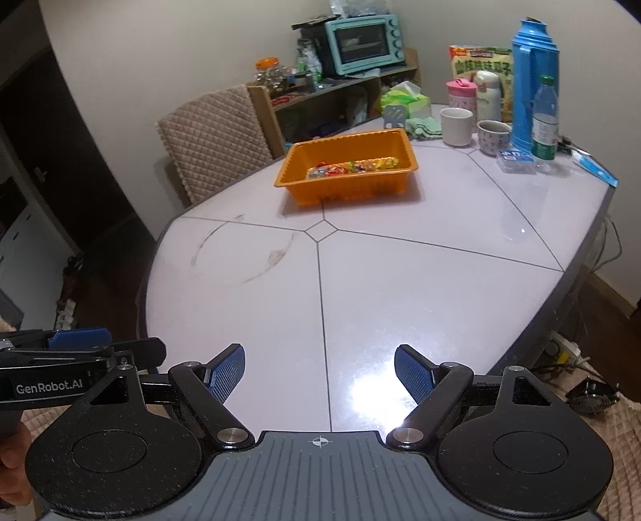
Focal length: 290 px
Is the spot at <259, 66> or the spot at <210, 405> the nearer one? The spot at <210, 405>
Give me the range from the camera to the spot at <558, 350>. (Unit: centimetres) Approx. 52.0 cm
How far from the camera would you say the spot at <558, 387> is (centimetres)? Approx. 49.7 cm
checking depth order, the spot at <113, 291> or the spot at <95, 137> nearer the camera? The spot at <95, 137>
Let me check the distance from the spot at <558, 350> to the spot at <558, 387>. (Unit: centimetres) Approx. 9.0 cm
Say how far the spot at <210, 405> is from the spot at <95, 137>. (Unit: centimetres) Approx. 159.9 cm
